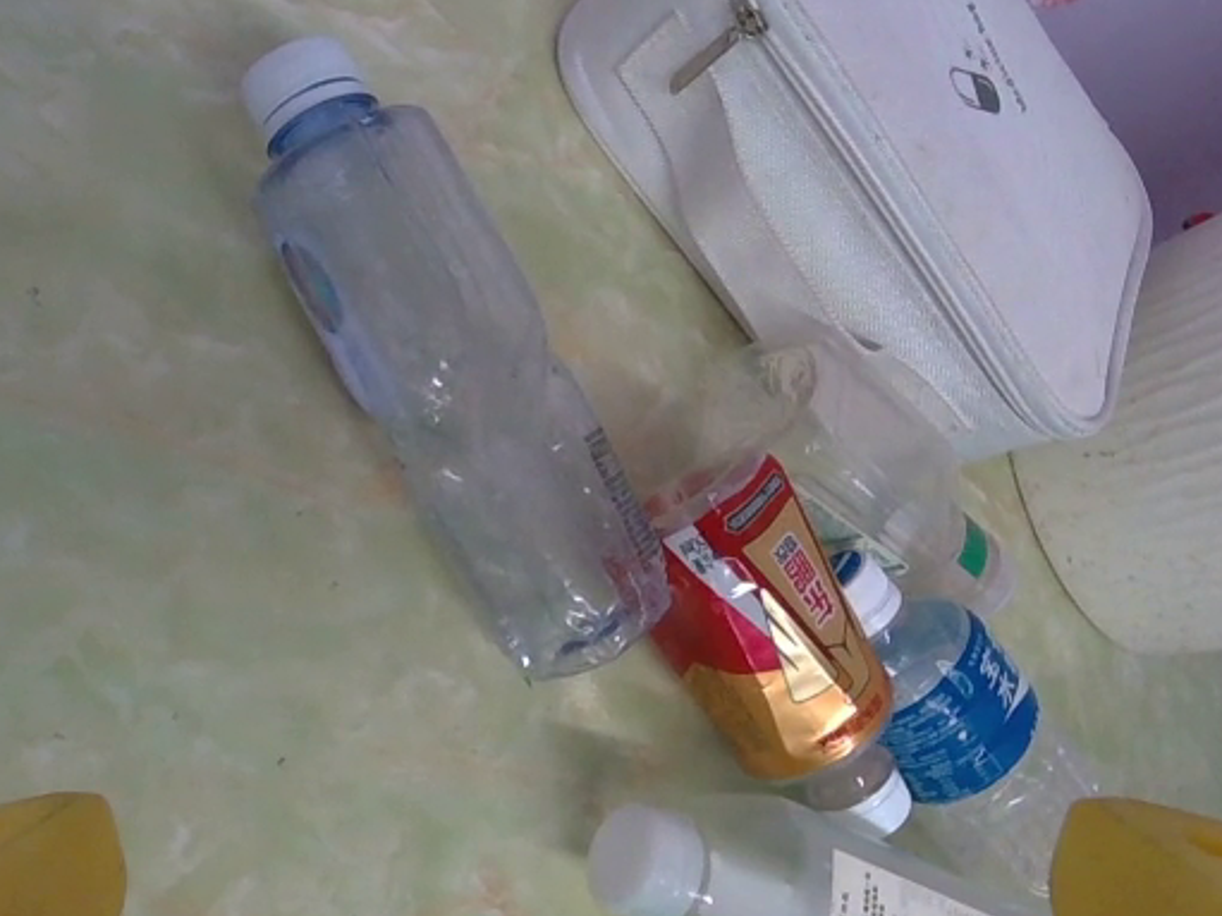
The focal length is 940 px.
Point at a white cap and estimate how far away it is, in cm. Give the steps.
Location: (646, 874)
Edges: (594, 837), (699, 890)
Size in the image = sqrt((699 - 594)^2 + (890 - 837)^2) = 118 px
Physical size ≈ 3.1 cm
Depth = focal length * physical size / size in the image = 940 * 3.1 / 118 = 24.7 cm
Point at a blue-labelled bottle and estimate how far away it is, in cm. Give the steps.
Location: (412, 288)
Edges: (279, 48), (613, 656)
Size in the image = sqrt((613 - 279)^2 + (656 - 48)^2) = 694 px
Physical size ≈ 18.2 cm
Depth = focal length * physical size / size in the image = 940 * 18.2 / 694 = 24.7 cm
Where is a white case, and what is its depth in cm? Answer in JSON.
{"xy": [842, 108], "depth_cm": 30.9}
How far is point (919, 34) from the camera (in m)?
0.352
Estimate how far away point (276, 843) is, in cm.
22.8
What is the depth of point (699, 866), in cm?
25.1
